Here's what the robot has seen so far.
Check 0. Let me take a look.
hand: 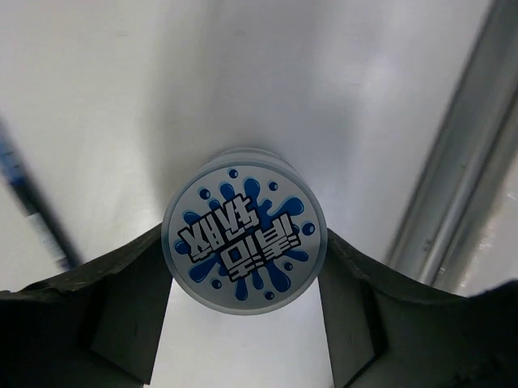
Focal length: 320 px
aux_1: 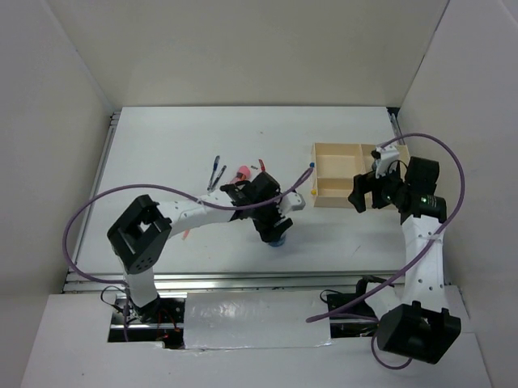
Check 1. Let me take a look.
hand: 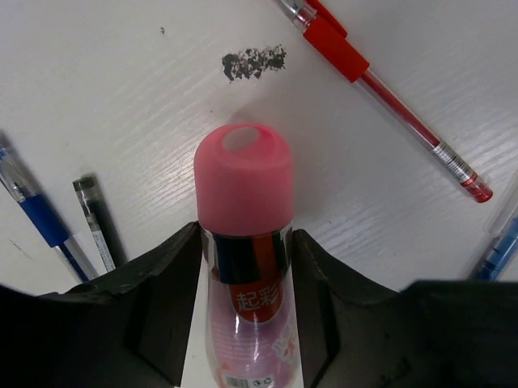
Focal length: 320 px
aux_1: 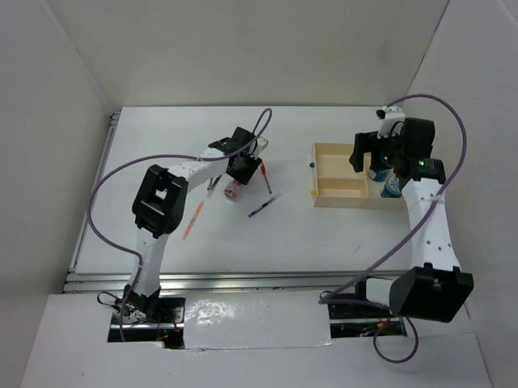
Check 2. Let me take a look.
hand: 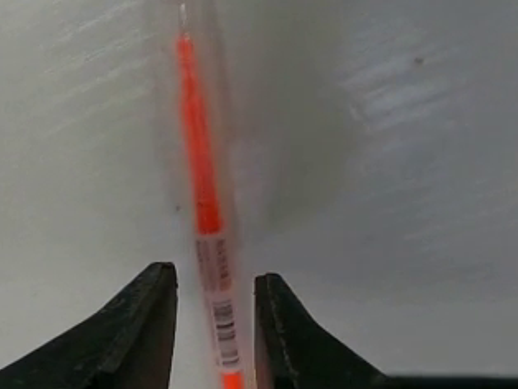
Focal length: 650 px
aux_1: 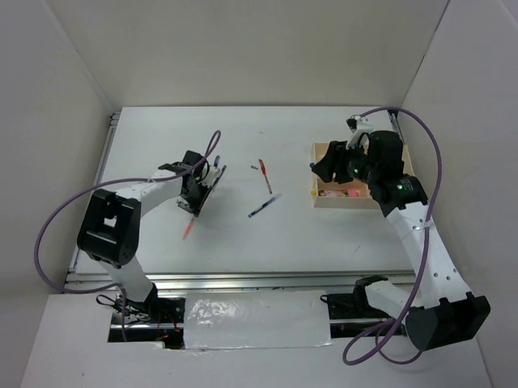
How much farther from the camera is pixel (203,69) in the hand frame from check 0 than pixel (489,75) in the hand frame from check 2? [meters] 0.036
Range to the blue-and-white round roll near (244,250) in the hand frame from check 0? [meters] 0.120
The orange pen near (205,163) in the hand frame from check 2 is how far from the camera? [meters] 0.152
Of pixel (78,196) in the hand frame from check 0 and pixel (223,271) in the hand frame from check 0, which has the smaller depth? pixel (223,271) in the hand frame from check 0
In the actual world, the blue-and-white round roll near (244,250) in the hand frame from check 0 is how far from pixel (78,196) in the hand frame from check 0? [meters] 0.120
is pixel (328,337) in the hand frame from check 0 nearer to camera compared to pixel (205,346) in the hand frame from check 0 Yes
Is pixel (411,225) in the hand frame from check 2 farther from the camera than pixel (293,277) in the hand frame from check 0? Yes
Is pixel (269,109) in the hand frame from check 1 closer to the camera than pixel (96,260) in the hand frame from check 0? No
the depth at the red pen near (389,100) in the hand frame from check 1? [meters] 0.138
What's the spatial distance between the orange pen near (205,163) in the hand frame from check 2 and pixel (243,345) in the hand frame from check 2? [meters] 0.061
